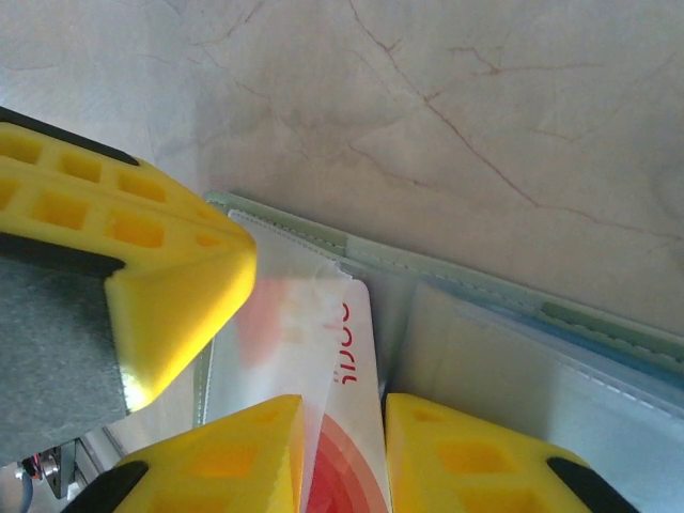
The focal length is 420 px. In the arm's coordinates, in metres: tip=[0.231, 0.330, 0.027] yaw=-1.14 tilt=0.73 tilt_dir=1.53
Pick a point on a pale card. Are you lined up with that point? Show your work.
Pale card: at (347, 428)
Going straight down, the gripper lands at: (360, 404)
Error right in the picture: about -0.003 m
Error up in the picture: about -0.007 m
Picture right, in the arm's axes = (cos(yaw), sin(yaw)) = (cos(-1.14), sin(-1.14)) = (0.418, -0.909)
Picture up, in the arm's axes = (-sin(yaw), cos(yaw)) = (0.909, 0.418)
Move = error right * picture right + error up * picture up = -0.003 * (0.418, -0.909) + (-0.007) * (0.909, 0.418) = (-0.008, 0.000) m
Goal = tip + move = (0.231, 0.330) + (-0.008, 0.000) = (0.223, 0.330) m
Distance to move = sqrt((-0.008)^2 + 0.000^2) = 0.008 m
Lined up (within 0.02 m)? 0.008 < 0.02, so yes
